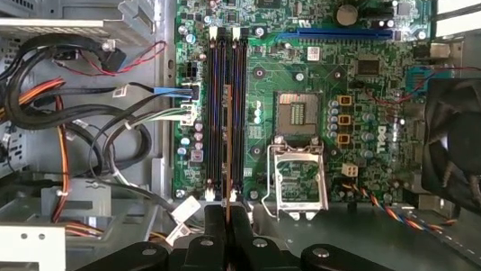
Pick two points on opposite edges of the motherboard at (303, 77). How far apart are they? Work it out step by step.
True size: about 23.0 cm
Edge pixels: (177, 72), (419, 82)
Apparent size = sqrt((419 - 177)^2 + (82 - 72)^2) = 242 px
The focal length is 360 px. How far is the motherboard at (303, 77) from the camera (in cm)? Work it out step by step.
Depth = focal length * true size / apparent size = 360 * 23.0 / 242 = 34.2 cm
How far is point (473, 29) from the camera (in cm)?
28.9
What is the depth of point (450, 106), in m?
0.267
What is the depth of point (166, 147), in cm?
34.8
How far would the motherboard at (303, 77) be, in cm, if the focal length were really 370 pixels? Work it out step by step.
Depth = focal length * true size / apparent size = 370 * 23.0 / 242 = 35.2 cm
